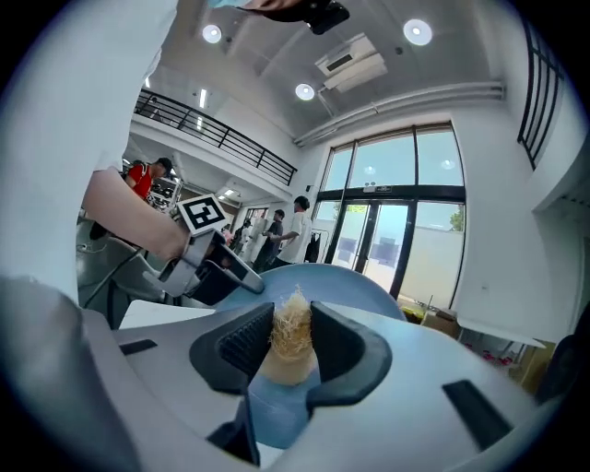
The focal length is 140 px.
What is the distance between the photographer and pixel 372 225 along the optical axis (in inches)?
101.71

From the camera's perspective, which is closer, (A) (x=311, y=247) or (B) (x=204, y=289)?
(B) (x=204, y=289)

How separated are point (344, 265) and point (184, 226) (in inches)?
118.60

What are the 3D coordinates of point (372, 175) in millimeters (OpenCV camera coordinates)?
(1832, -1322, 2823)

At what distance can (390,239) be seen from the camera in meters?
2.260

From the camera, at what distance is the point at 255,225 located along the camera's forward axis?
15.997 ft

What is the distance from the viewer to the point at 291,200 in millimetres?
4452

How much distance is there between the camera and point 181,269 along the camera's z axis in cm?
15.0

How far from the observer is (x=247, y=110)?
337.9 centimetres

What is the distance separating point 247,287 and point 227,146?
4210mm

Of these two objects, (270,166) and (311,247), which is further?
(270,166)

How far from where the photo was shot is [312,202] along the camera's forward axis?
151.33 inches

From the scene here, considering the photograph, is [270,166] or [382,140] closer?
[382,140]

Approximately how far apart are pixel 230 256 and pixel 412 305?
2690 millimetres

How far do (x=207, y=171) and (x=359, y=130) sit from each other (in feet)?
15.836

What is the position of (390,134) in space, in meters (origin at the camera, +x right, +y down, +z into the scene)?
(2.379, -2.425, 2.577)

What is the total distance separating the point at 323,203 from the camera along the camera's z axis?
3790mm

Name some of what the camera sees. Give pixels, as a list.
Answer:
- blue plate (349,282)
- sponge (290,341)
